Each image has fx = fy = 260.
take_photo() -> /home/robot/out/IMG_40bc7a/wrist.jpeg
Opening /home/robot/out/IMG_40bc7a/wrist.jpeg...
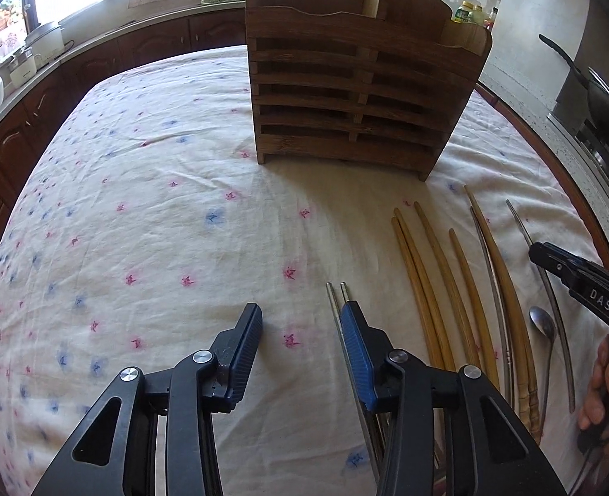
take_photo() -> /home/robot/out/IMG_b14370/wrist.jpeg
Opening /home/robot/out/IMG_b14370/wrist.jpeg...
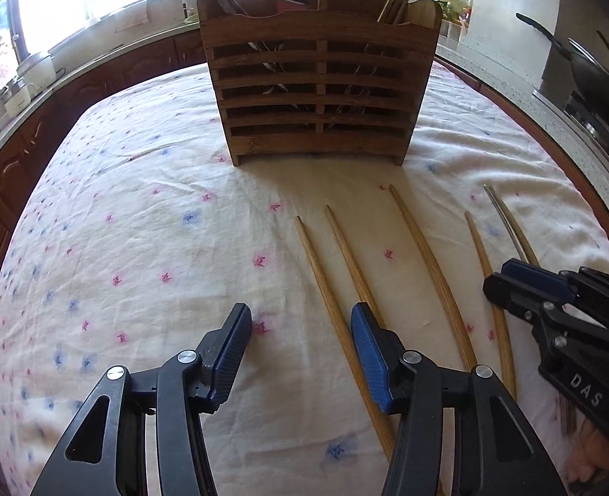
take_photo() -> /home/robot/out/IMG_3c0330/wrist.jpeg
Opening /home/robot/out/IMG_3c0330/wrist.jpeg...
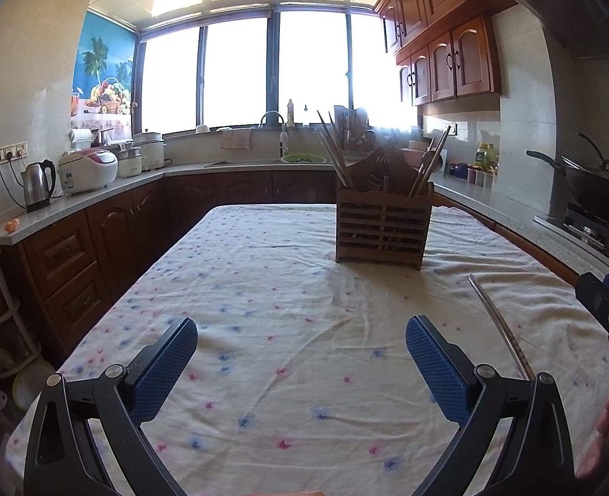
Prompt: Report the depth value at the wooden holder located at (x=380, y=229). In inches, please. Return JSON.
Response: {"estimate_in": 14.7}

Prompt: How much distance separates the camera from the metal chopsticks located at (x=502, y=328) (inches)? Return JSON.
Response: {"estimate_in": 9.1}

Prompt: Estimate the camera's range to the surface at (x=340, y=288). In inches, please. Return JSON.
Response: {"estimate_in": 13.1}

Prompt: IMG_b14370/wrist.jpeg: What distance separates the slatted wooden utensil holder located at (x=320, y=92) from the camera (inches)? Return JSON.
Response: {"estimate_in": 5.7}

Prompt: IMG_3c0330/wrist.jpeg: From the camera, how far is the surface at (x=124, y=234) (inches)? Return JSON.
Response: {"estimate_in": 41.0}

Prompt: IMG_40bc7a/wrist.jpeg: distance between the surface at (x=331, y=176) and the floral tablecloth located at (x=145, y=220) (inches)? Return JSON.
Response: {"estimate_in": 5.4}

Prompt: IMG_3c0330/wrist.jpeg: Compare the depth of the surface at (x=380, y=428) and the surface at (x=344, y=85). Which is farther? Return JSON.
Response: {"estimate": "surface at (x=344, y=85)"}

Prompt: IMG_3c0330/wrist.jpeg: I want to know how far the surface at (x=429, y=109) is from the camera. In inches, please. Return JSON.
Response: {"estimate_in": 63.8}

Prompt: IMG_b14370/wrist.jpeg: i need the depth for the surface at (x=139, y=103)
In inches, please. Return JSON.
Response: {"estimate_in": 11.3}

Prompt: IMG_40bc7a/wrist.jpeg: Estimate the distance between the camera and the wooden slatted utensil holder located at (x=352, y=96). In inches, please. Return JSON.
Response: {"estimate_in": 5.4}

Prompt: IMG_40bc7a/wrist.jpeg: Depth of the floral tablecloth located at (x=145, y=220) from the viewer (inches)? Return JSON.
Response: {"estimate_in": 5.8}

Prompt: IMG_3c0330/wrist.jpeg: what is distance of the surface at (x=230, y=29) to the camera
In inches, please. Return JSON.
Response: {"estimate_in": 63.2}

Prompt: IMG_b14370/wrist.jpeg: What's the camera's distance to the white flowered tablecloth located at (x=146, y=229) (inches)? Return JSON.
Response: {"estimate_in": 6.0}

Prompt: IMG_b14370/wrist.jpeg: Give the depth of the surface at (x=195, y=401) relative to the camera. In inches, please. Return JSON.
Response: {"estimate_in": 2.5}

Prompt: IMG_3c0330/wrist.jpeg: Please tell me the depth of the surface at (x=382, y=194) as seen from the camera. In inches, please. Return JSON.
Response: {"estimate_in": 13.8}

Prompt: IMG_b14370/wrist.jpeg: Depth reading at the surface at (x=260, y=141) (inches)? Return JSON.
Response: {"estimate_in": 6.9}

